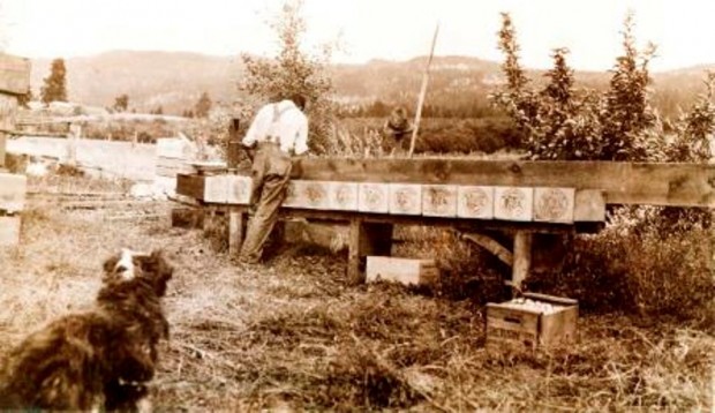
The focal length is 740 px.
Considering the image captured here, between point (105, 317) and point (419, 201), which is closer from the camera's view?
point (105, 317)

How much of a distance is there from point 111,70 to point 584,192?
78.6ft

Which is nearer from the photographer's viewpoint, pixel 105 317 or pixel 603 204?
pixel 105 317

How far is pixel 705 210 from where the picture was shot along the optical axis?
855 cm

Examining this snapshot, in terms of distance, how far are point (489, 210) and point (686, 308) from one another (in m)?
1.83

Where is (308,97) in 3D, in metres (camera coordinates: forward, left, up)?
(15.12, 1.00, 2.23)

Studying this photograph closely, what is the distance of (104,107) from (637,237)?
920 inches

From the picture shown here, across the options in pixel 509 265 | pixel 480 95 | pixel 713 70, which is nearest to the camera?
pixel 509 265

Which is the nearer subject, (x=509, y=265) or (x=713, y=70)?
(x=509, y=265)

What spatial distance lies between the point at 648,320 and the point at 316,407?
137 inches

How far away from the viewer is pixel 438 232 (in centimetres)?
902

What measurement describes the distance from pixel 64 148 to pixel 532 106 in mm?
16018

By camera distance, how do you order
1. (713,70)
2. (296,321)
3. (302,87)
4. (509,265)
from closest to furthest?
(296,321)
(509,265)
(713,70)
(302,87)

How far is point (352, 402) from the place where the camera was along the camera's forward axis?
3.81m

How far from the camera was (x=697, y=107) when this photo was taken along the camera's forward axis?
8891 mm

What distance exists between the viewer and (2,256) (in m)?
7.07

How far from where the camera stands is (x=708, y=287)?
21.3ft

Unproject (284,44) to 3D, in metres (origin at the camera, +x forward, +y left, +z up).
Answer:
(14.98, 1.48, 3.28)

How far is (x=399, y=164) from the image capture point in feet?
24.5

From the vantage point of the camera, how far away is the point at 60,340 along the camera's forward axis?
2965 millimetres

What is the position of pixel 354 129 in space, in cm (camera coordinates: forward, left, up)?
(1803, 7, 187)

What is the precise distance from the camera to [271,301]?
6.51m

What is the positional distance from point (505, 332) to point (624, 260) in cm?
246
